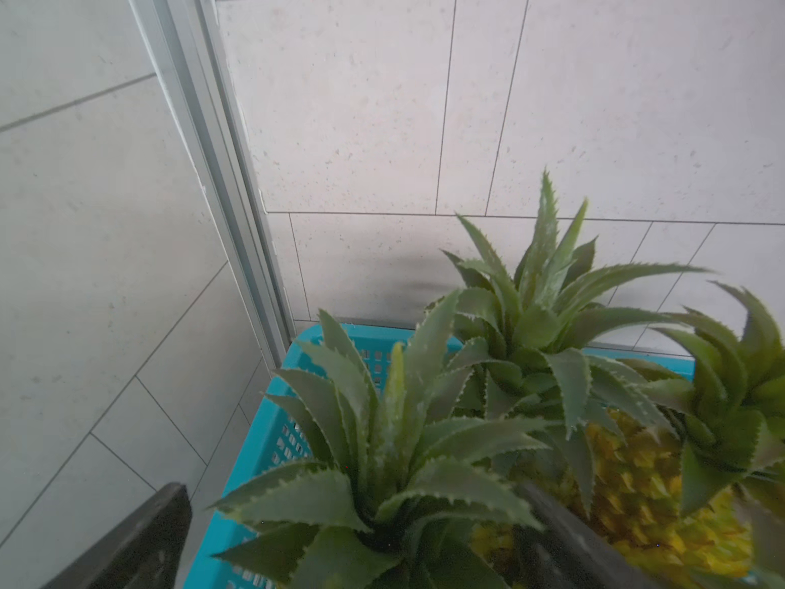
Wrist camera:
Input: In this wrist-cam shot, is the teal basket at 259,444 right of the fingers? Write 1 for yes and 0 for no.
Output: 0
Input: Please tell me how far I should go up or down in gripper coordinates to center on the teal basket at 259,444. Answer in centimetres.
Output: down 10.7
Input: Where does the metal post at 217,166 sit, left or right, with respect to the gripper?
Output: left
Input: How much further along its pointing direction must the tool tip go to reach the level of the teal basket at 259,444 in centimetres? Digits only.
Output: 11.0
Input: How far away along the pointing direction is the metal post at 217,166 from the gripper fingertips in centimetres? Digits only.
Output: 19.9
